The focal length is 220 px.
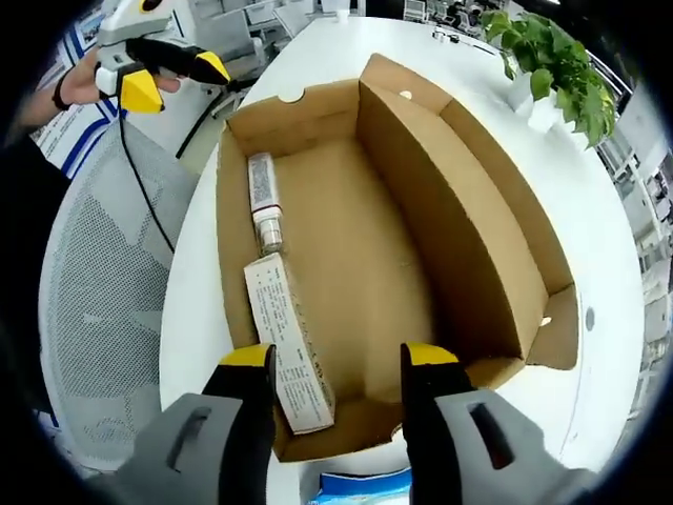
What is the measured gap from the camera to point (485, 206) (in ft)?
0.489

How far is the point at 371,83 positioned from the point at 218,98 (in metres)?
2.336

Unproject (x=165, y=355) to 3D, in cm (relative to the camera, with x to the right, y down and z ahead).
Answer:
(-19.8, 12.3, 17.6)

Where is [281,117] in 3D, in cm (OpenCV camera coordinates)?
(-6.1, -14.2, 20.4)

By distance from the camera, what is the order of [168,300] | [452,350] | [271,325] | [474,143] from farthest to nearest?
[474,143] > [168,300] > [452,350] > [271,325]

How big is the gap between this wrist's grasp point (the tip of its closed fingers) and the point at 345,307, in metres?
0.061

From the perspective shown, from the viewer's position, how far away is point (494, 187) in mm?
207

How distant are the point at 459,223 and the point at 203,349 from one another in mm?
255

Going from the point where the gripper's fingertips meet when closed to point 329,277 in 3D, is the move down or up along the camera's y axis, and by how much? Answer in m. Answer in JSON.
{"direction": "up", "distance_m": 0.030}

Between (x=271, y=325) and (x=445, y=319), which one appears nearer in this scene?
(x=271, y=325)

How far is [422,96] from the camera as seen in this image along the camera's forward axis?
9.02 inches

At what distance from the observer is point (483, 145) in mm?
217

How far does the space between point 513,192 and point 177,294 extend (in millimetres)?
410

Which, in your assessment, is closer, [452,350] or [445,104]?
[452,350]

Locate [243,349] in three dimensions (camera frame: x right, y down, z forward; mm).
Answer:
(-46, 49, 93)

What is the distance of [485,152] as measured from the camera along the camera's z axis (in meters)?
0.217

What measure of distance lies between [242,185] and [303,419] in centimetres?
20.5

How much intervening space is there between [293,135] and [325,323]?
0.207 meters

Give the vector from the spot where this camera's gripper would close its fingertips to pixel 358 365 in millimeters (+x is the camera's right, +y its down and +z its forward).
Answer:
(6, 44, 41)

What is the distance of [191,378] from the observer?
16.7cm

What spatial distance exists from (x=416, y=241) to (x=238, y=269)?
157 mm

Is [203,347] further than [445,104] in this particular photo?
No

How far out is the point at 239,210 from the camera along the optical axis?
0.174m

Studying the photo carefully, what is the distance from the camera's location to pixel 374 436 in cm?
8.5

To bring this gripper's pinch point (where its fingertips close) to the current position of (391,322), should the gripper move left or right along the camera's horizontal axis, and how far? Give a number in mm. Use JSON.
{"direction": "right", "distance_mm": 36}

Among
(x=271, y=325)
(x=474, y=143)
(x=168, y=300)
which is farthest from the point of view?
(x=474, y=143)

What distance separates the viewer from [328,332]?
0.182 m
